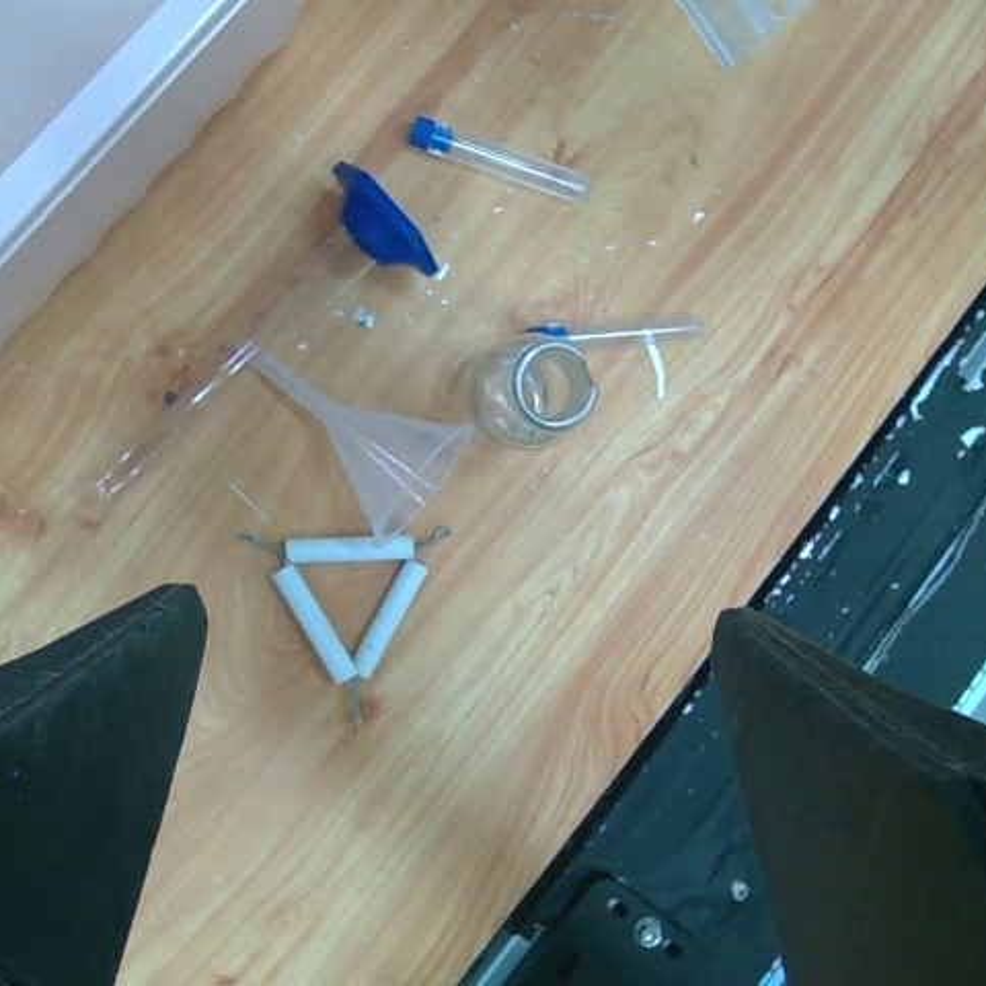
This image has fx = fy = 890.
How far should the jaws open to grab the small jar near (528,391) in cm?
5.1 centimeters
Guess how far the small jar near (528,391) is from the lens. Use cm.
32.7 centimeters
